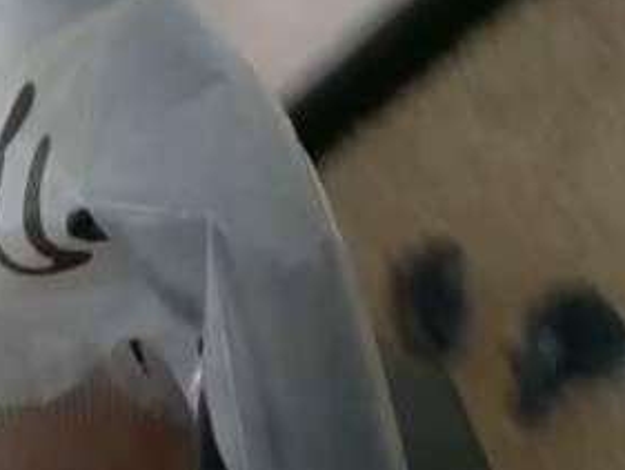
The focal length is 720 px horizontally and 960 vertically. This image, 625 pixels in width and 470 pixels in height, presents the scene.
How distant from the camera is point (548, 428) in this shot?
1.151 ft

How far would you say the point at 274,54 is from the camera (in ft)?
1.41

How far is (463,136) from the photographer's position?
0.43 m

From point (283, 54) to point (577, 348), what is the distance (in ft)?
0.66

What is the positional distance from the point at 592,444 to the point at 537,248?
0.277 ft

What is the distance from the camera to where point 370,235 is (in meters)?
0.45

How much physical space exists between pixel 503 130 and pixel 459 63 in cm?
4.8

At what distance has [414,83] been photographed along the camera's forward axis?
457mm

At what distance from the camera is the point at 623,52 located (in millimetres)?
401

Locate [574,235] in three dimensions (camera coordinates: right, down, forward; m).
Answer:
(0.130, 0.001, 0.380)

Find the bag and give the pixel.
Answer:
[83,188]

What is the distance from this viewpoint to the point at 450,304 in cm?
40.2

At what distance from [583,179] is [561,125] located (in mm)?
29

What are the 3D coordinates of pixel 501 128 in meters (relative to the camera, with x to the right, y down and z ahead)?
(0.104, -0.043, 0.424)

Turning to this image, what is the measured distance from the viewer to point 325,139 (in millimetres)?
470
